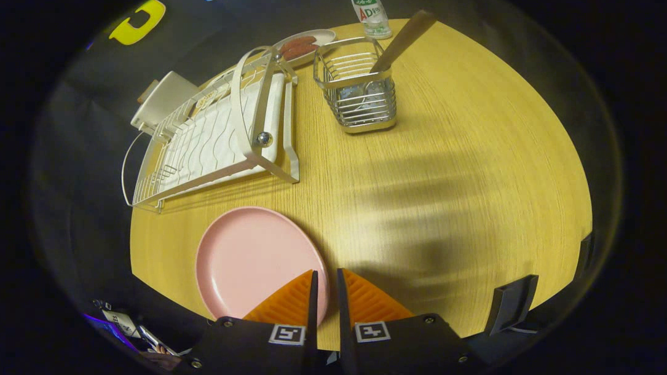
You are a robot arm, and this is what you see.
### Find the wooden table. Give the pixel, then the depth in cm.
(449, 179), 18.7 cm

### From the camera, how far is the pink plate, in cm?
Approx. 21.4 cm.

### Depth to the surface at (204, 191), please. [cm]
Approx. 30.6 cm.

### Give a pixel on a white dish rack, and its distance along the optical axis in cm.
(216, 130), 33.9 cm

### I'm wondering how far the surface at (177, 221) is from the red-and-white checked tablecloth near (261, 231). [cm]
Not in this picture.

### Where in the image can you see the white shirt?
No white shirt in this image.

